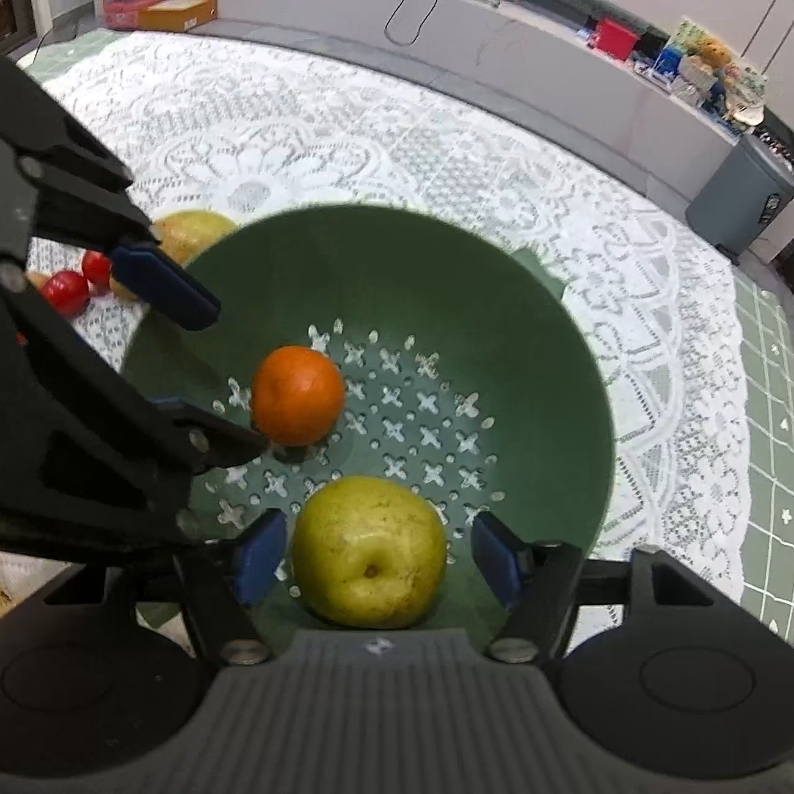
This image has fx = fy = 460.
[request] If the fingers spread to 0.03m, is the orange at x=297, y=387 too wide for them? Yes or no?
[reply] yes
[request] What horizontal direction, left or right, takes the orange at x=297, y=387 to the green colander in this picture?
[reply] right
